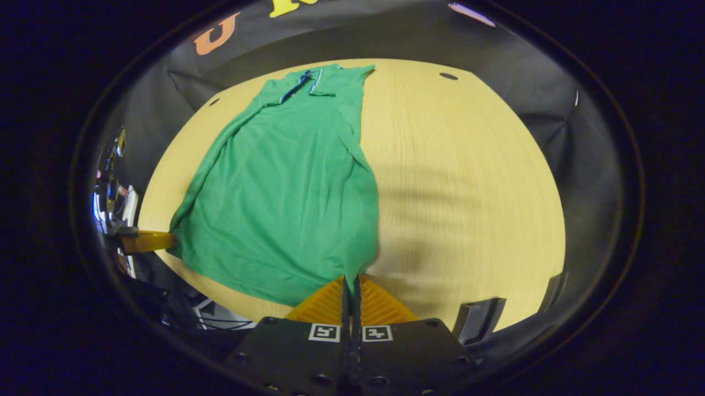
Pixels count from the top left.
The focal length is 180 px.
pixel x=448, y=195 camera distance (millimetres): 176
distance camera to pixel x=210, y=229 (millimetres): 192
less depth (pixel x=222, y=297 vs pixel x=382, y=292): pixel x=382, y=292
camera-to-pixel x=292, y=234 distance (millimetres): 179
measured distance pixel x=292, y=234 to pixel x=222, y=297 (millimetres): 150
pixel x=293, y=248 camera depth (millimetres): 174
Euclidean distance pixel x=210, y=229 to pixel x=382, y=292 (millimetres): 231
viewer distance to pixel x=389, y=169 (millimetres): 195
